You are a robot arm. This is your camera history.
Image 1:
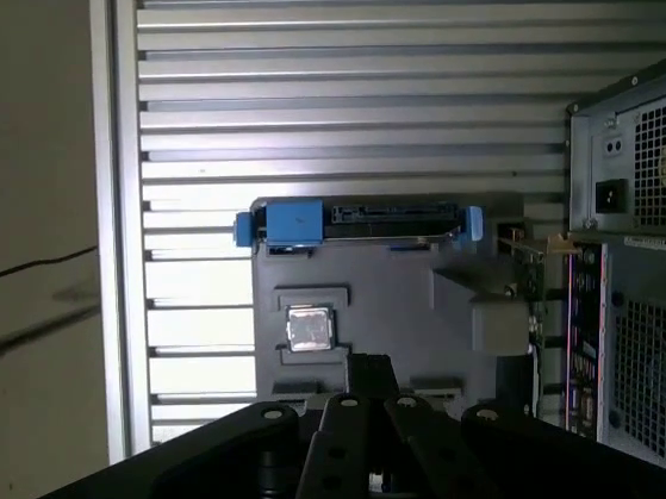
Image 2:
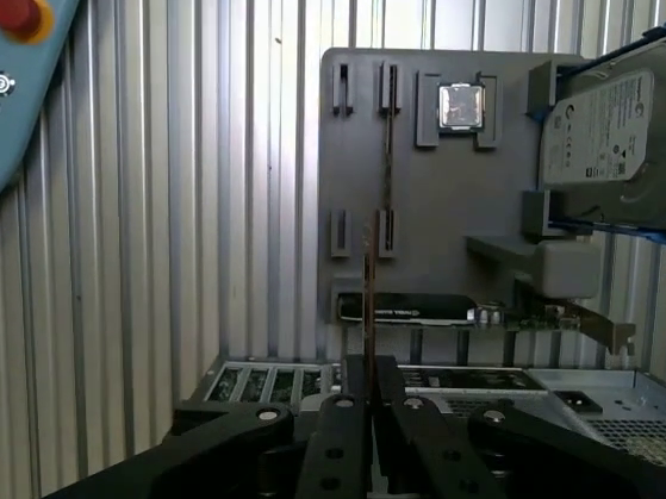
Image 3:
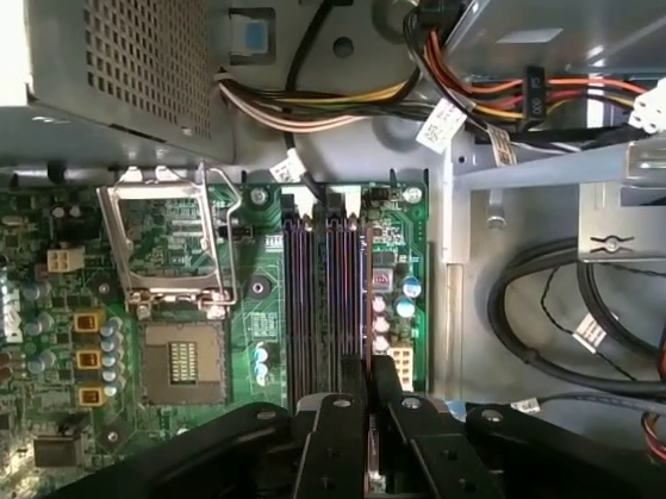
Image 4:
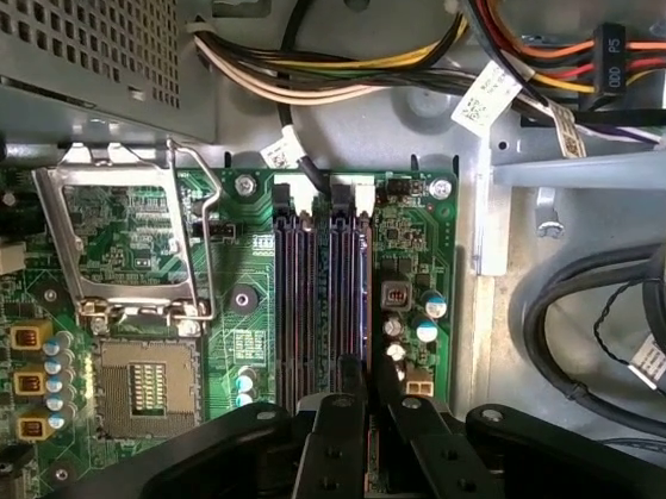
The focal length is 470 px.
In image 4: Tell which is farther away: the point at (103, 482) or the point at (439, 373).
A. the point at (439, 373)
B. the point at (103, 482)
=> A
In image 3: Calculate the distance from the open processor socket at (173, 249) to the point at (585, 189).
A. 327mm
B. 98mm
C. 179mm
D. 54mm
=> C
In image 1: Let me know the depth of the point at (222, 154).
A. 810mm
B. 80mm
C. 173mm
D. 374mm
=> D
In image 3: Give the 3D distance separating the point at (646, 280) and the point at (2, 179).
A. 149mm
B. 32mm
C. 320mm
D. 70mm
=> C
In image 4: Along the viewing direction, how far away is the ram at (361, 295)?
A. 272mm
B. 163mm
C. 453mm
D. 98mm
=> B
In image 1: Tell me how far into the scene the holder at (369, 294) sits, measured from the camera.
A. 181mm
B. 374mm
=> B
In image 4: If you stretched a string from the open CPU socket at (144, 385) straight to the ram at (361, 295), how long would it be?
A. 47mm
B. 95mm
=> B
